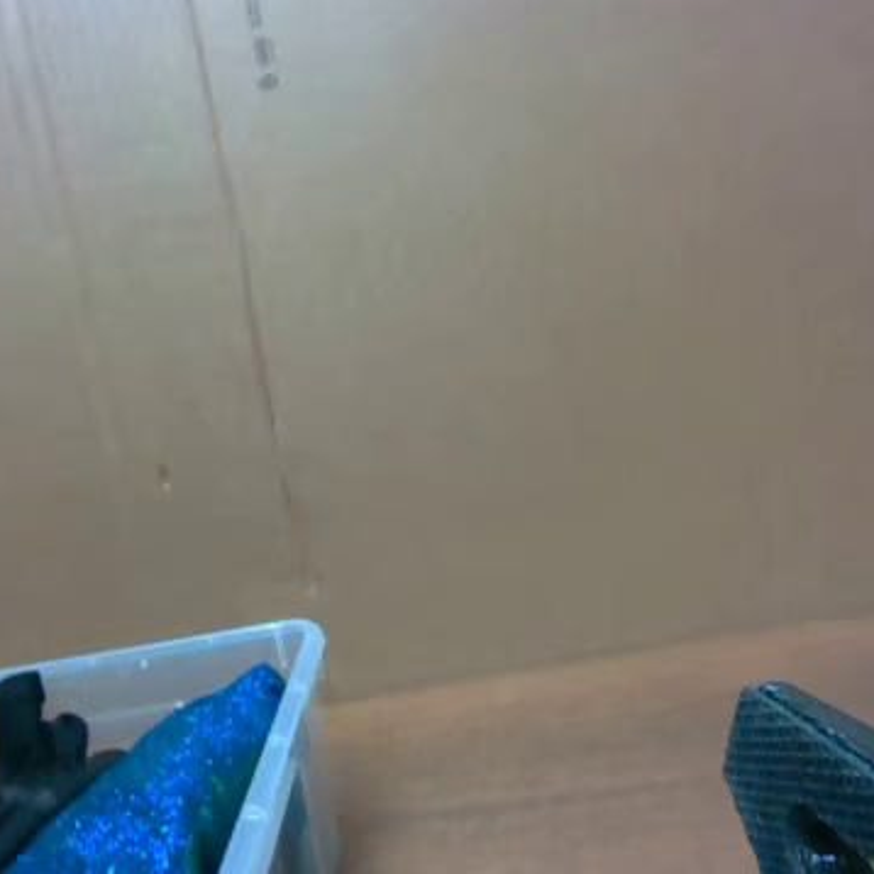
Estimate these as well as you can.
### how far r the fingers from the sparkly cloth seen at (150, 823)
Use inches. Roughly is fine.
Roughly 11 inches.

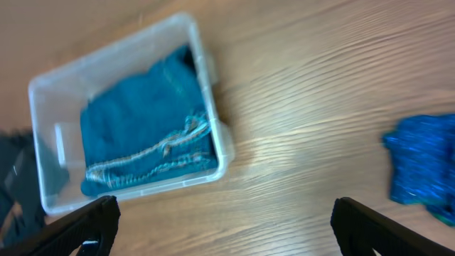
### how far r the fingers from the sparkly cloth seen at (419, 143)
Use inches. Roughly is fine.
Roughly 16 inches.

